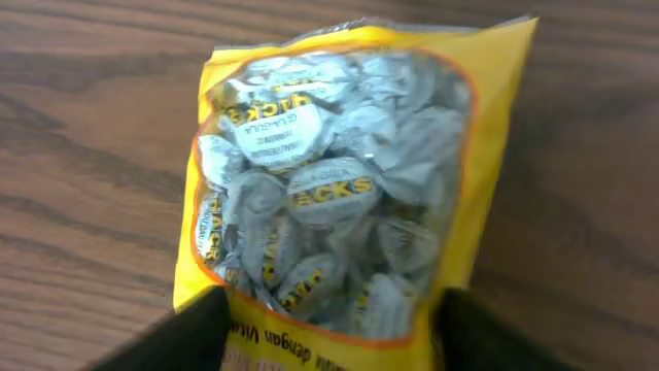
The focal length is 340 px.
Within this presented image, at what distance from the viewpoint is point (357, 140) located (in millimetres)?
88

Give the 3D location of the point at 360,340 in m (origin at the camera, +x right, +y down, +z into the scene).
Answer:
(0.007, 0.036, 0.078)

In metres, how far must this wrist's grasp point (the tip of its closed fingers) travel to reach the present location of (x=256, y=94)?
0.065

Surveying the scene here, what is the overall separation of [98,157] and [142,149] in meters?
0.019

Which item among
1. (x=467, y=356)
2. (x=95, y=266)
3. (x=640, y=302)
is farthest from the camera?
(x=95, y=266)

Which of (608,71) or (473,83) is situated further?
(608,71)

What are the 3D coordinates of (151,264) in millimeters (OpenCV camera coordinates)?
(-67, 29, 123)

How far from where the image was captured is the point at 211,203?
9.6 centimetres

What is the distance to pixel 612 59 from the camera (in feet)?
0.381

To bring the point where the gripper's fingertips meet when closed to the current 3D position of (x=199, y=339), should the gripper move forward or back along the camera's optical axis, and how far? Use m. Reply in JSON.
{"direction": "back", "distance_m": 0.022}

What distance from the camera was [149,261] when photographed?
12.3 cm

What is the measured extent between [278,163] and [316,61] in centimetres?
3.3

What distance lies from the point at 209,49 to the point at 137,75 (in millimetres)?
32

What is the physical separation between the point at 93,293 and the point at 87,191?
4.0cm

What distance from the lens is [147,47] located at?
13.9 centimetres

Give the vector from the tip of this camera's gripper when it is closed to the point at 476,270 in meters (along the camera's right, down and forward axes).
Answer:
(0.048, -0.006, 0.015)

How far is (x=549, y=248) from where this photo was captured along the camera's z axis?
108 millimetres

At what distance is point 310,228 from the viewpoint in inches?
3.38

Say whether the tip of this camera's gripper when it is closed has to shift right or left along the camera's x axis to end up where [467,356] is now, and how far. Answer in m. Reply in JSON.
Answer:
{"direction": "right", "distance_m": 0.031}

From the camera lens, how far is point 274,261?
85mm

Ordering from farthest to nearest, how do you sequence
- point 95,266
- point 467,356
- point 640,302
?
point 95,266, point 640,302, point 467,356

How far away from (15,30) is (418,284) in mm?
199

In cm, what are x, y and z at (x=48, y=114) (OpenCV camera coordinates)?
(-11.9, -3.0, 13.9)

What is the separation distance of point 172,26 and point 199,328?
0.408 feet

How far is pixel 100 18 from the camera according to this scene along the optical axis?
14.4 centimetres

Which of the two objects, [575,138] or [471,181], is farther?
[575,138]

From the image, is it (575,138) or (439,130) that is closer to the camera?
(439,130)
